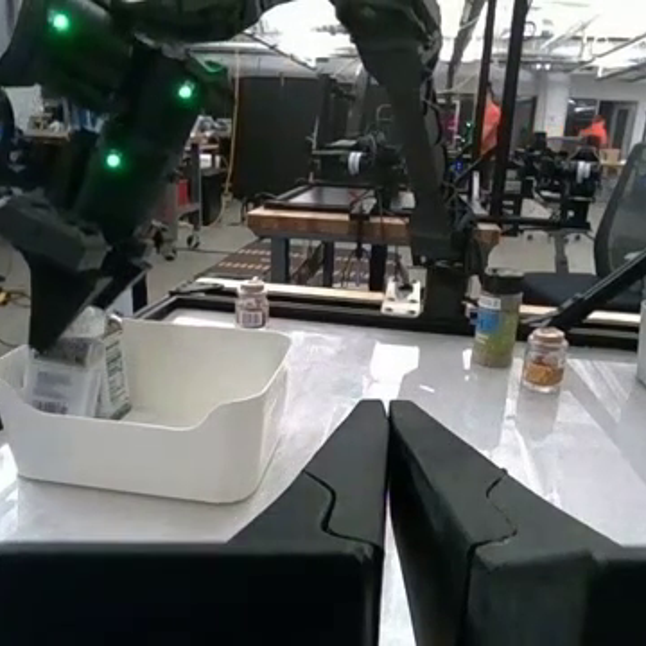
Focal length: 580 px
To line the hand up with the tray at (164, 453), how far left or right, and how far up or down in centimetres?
12.2 cm to the left, 14.7 cm down
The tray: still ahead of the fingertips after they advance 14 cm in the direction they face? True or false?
true
